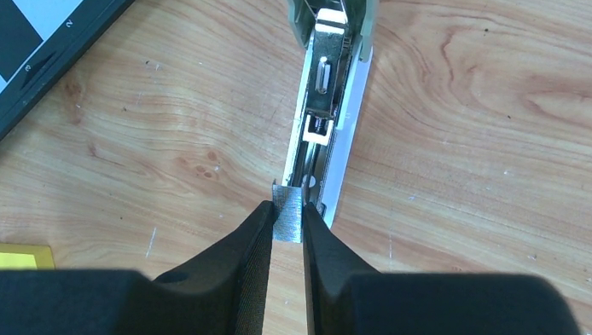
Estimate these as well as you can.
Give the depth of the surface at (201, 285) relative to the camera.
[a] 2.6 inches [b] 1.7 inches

[a]

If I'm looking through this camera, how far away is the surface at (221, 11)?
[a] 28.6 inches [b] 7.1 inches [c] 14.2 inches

[b]

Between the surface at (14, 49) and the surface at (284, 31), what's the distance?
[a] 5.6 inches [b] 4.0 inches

[a]

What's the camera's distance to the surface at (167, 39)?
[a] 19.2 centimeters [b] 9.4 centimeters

[a]

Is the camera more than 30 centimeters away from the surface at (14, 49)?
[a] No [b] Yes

[a]

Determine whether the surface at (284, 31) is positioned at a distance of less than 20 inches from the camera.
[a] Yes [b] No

[a]

